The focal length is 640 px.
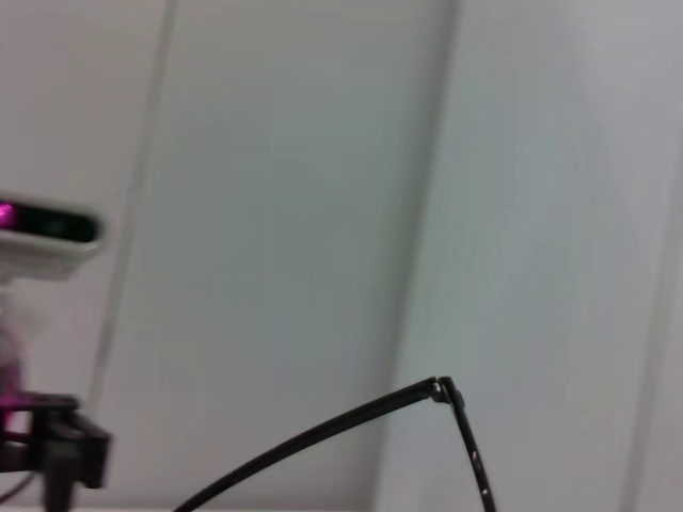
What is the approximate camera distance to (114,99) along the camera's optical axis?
759 millimetres

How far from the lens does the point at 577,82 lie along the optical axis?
67.6 cm

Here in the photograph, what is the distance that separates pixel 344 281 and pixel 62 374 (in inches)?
14.71

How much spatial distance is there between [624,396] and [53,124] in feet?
2.143

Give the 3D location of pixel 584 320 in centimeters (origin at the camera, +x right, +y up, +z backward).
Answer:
(22.2, -5.9, -61.4)

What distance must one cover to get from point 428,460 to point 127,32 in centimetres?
62.7

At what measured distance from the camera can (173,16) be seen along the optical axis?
0.775 meters

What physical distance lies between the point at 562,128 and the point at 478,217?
0.153m

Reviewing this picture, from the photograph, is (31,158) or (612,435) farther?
(31,158)

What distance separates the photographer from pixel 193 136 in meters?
0.801

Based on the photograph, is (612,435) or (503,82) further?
(503,82)

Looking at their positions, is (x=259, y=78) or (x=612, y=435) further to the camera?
(x=259, y=78)

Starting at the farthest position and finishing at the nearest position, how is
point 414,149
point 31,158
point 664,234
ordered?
point 414,149 → point 31,158 → point 664,234

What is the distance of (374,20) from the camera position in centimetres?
88.6

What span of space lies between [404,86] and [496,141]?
194 mm

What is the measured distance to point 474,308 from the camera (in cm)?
77.3

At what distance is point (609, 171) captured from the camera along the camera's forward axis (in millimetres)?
618

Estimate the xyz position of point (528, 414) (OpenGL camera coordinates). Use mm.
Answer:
(182, -159, -659)

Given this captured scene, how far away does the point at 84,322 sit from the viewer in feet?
2.516

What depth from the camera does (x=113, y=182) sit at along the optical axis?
76.8 cm

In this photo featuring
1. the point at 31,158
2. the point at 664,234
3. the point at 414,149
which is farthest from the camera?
the point at 414,149

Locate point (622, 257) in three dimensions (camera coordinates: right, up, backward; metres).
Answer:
(0.246, 0.000, -0.585)

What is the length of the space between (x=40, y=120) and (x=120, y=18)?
0.148 meters
